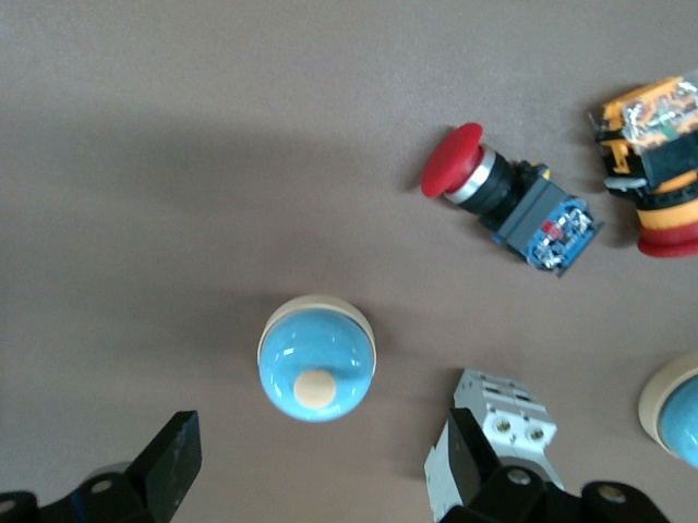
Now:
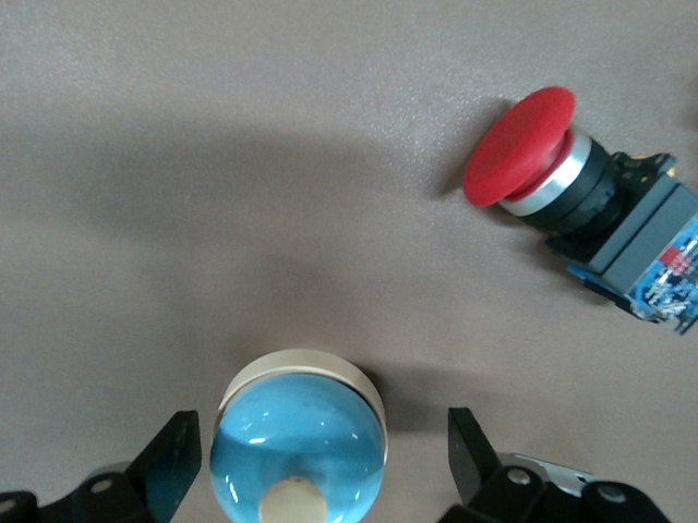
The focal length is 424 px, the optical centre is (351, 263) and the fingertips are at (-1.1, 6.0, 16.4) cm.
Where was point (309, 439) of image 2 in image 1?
[324, 348]
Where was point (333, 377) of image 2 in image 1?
[339, 312]
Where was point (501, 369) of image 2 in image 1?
[453, 309]
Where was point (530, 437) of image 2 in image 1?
[476, 356]
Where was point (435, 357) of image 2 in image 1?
[408, 300]
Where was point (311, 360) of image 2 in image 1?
[323, 300]
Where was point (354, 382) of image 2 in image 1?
[354, 316]
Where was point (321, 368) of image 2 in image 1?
[331, 306]
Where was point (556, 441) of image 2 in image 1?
[494, 359]
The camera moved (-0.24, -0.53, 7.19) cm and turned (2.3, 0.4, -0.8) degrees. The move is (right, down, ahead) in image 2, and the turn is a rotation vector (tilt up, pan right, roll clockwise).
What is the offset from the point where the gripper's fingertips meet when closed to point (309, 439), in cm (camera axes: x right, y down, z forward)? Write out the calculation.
Same point in image 1: (324, 348)
Lens distortion: small
Without the rotation = (324, 348) rotated by (-2.3, -0.4, 0.8) degrees = (319, 365)
Disparity in y = 365 - 439 = -74 px
Pixels from centre = 365 - 263 = 102 px
Depth = (focal length * move down - pixels from centre * move ahead) / disparity = (424 * (-0.53) - 102 * 7.19) / (-74) = (-224.72 - 733.38) / (-74) = -958.1 / (-74) = 12.9 cm
Right of the camera = (x - centre x) * depth / focal length = (309 - 351) * 12.9 / 424 = -1.3 cm
Down from the camera = (y - centre y) * depth / focal length = (439 - 263) * 12.9 / 424 = 5.4 cm
Offset = (right, down, depth) - fingertips = (-1.3, 5.4, 12.9) - (-1.1, 6.0, 16.4) = (-0.2, -0.6, -3.5) cm
Is that point where the fingertips would close? maybe
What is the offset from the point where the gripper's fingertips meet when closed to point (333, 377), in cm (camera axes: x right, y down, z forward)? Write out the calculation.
Same point in image 1: (339, 312)
Lens distortion: small
Without the rotation = (339, 312) rotated by (-2.3, -0.4, 0.8) degrees = (335, 329)
Disparity in y = 329 - 377 = -48 px
Pixels from centre = 329 - 263 = 66 px
Depth = (focal length * move down - pixels from centre * move ahead) / disparity = (424 * (-0.53) - 66 * 7.19) / (-48) = (-224.72 - 474.54) / (-48) = -699.26 / (-48) = 14.6 cm
Right of the camera = (x - centre x) * depth / focal length = (333 - 351) * 14.6 / 424 = -0.6 cm
Down from the camera = (y - centre y) * depth / focal length = (377 - 263) * 14.6 / 424 = 3.9 cm
Offset = (right, down, depth) - fingertips = (-0.6, 3.9, 14.6) - (-1.1, 6.0, 16.4) = (0.5, -2.1, -1.8) cm
Is that point where the fingertips would close? no
